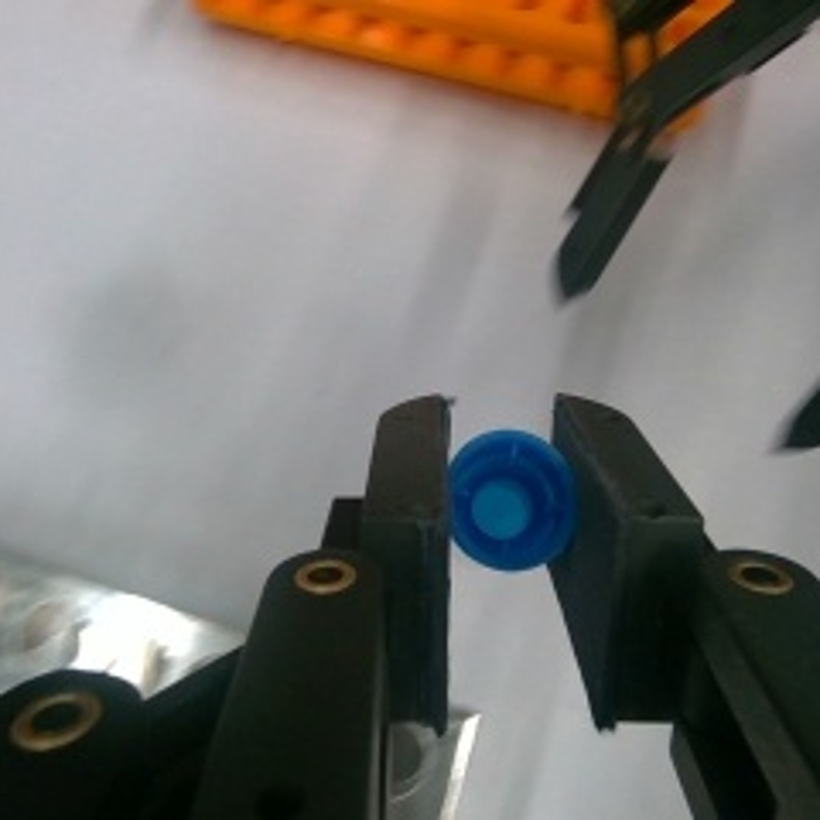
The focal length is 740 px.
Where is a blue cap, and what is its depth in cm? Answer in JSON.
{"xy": [514, 486], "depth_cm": 9.2}
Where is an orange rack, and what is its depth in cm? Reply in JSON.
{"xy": [517, 46], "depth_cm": 30.5}
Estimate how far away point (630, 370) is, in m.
0.298
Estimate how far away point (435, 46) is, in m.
0.324
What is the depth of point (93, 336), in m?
0.299
